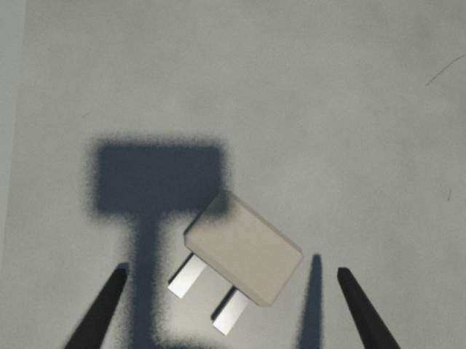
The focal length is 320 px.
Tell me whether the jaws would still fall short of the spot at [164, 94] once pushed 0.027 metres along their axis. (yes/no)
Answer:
Yes
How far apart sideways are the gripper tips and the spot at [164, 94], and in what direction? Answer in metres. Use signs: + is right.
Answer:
-0.032
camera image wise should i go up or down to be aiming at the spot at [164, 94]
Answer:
up
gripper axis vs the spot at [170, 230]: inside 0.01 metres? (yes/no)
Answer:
No
